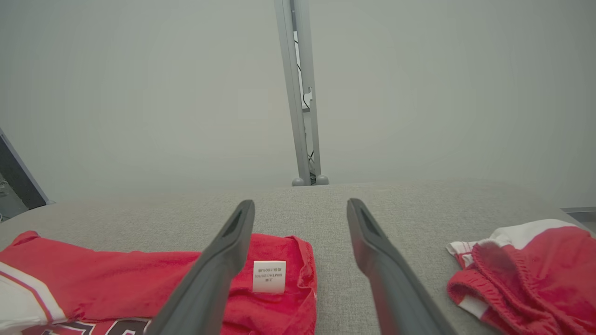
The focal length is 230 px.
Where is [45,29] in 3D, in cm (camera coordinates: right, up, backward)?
(-70.0, 43.1, -59.4)

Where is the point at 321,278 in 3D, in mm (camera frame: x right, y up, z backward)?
(25, -95, -226)

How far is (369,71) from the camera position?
1.908 feet

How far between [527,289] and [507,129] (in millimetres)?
632

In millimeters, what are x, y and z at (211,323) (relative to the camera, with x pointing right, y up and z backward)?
(-24, -39, -63)

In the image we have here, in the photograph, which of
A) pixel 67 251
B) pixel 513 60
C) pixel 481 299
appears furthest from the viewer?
pixel 513 60

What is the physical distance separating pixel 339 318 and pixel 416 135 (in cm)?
58.9

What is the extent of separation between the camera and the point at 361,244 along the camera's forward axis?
8.4cm

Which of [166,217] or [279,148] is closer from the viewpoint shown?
[166,217]

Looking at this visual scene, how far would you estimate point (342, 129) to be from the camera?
0.65 meters

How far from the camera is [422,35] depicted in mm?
532

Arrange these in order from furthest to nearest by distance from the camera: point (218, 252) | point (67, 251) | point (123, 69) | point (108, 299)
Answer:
point (123, 69) → point (67, 251) → point (108, 299) → point (218, 252)

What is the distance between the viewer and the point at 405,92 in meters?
0.59

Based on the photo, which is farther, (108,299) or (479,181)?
(479,181)

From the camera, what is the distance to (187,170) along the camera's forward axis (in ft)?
2.47

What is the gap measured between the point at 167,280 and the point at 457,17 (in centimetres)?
74.2

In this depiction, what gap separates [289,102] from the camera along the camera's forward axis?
2.083 feet

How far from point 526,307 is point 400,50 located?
0.58 m

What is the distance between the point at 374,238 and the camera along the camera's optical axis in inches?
3.25

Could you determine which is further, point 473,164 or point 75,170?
point 75,170

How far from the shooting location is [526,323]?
14.4 cm

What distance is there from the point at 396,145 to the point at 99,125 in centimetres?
90.9

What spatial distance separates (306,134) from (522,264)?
0.57 meters
